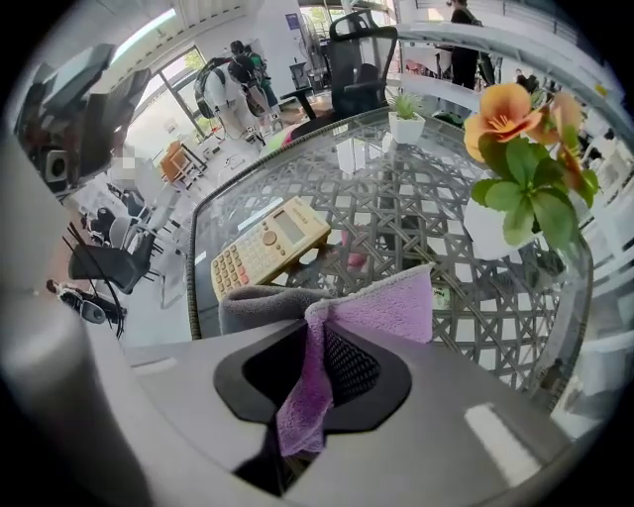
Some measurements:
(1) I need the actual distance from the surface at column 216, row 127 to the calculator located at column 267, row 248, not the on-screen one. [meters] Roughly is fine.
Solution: 4.62 m.
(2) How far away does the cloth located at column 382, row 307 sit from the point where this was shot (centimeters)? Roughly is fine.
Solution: 11 cm.
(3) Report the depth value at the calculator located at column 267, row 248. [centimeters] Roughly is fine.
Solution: 16 cm.
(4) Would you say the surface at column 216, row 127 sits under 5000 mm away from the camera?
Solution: Yes.
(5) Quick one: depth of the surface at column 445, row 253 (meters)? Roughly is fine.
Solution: 0.13 m.
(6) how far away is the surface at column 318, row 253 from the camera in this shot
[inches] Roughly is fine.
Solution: 7 in.
